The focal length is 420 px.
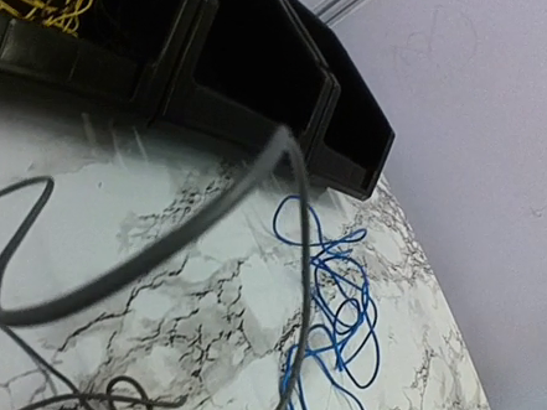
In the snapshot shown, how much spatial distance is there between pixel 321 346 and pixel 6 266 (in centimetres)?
19.0

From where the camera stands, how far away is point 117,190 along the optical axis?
185 millimetres

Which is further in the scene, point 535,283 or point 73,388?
point 535,283

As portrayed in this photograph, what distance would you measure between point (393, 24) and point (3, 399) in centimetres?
70.0

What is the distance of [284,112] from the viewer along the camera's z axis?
27.9 centimetres

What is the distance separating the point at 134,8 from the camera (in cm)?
19.4

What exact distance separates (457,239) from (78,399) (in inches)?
22.90

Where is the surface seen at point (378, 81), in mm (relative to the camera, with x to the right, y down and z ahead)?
(172, -201, 648)

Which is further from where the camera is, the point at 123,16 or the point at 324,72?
the point at 324,72

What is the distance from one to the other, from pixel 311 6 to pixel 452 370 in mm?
585

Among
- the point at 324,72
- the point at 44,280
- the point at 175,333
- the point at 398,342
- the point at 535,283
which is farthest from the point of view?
the point at 535,283

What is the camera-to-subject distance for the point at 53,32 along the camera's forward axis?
135 mm

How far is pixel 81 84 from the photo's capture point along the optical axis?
15.2 centimetres

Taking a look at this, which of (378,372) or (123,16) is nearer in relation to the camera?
(123,16)

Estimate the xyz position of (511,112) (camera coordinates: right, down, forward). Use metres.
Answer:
(0.354, -0.142, 0.547)

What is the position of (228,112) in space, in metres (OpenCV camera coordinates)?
(-0.023, -0.049, 0.217)

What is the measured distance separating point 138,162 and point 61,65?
7.3cm

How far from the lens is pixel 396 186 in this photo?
636mm

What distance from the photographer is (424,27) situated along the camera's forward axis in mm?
607

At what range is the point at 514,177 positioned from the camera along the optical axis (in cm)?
54.8

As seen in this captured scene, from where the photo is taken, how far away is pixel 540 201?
20.80 inches

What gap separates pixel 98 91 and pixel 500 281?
0.593 meters

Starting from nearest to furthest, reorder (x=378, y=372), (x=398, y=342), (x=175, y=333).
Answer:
(x=175, y=333), (x=378, y=372), (x=398, y=342)
